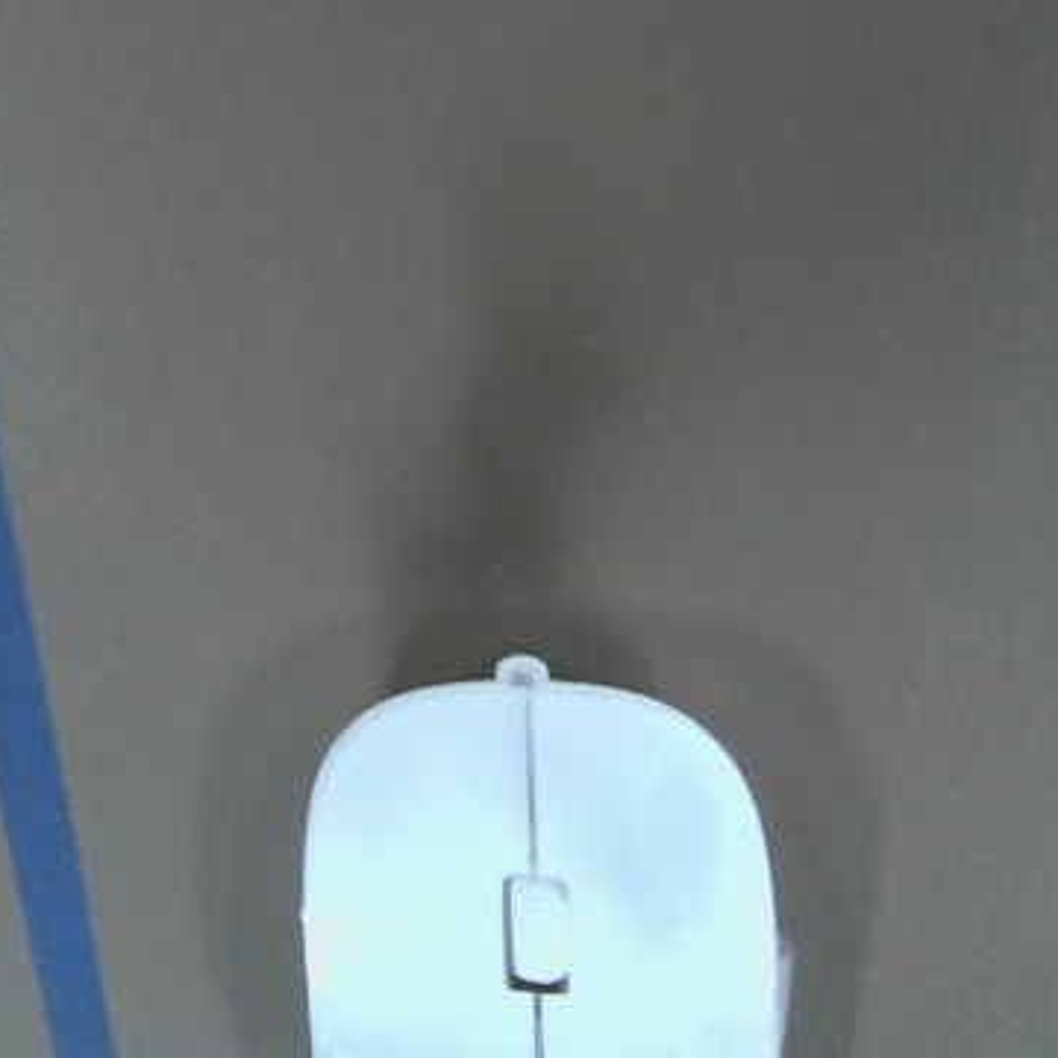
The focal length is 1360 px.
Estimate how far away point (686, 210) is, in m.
0.148
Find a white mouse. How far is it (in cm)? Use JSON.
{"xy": [542, 880], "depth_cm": 15.7}
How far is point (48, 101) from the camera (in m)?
0.151
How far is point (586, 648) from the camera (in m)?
0.175
